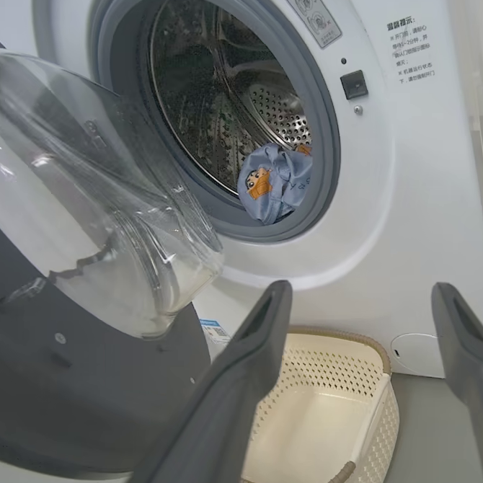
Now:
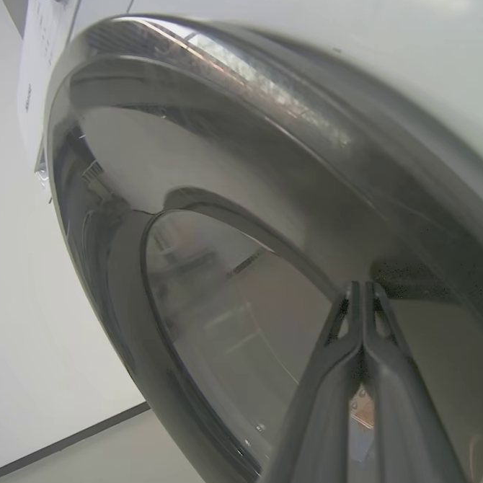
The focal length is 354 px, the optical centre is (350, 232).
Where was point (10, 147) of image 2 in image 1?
out of view
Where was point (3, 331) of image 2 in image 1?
out of view
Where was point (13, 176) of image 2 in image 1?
out of view
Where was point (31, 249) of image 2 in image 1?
out of view
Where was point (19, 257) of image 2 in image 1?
out of view
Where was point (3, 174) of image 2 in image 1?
out of view
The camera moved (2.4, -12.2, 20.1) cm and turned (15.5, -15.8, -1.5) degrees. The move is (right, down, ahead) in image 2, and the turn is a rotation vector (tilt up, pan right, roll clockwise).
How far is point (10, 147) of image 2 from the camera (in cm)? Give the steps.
Match in image 1: out of view, so can't triangulate
Depth: about 123.8 cm
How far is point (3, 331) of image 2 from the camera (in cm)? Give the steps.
Match in image 1: out of view, so can't triangulate
Depth: about 135.2 cm
